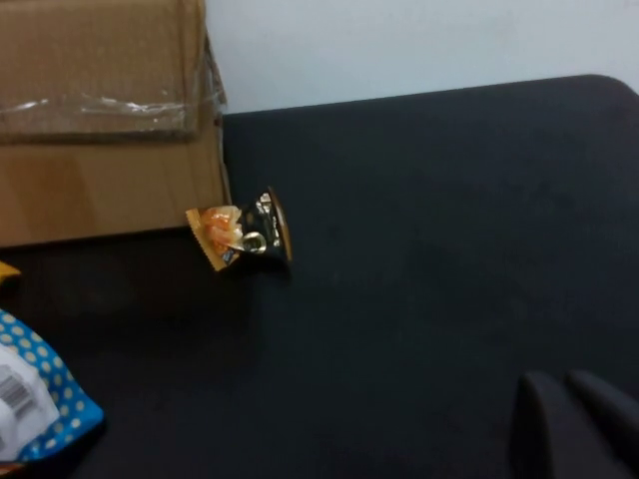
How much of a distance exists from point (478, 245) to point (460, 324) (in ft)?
0.288

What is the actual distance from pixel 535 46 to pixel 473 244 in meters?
0.321

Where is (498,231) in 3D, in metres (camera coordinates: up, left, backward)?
(0.018, -0.146, -0.490)

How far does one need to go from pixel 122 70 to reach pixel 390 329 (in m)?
0.243

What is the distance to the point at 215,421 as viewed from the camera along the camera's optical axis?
36.2 cm

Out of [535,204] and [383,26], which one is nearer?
[535,204]

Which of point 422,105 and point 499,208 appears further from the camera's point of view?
point 422,105

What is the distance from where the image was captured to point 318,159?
1.891 ft

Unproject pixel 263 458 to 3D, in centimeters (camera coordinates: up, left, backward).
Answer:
(-11.6, 3.1, -34.3)

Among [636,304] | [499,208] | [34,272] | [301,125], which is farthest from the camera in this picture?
[301,125]

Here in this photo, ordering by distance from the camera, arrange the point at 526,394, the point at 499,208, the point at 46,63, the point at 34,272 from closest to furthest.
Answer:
1. the point at 526,394
2. the point at 46,63
3. the point at 34,272
4. the point at 499,208

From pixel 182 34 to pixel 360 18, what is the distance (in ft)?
0.965

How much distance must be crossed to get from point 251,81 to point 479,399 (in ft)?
1.378

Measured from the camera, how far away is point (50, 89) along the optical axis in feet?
1.279

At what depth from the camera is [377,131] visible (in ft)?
2.009

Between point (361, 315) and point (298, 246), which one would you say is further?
point (298, 246)

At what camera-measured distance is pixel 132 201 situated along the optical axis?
18.63 inches

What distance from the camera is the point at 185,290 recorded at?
1.464 feet

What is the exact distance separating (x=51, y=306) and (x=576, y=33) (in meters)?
0.603

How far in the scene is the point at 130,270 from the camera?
0.465m

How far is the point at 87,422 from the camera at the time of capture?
1.173 feet

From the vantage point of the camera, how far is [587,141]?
1.941 feet

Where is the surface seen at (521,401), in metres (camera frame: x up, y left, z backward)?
(-0.028, -0.038, -0.113)
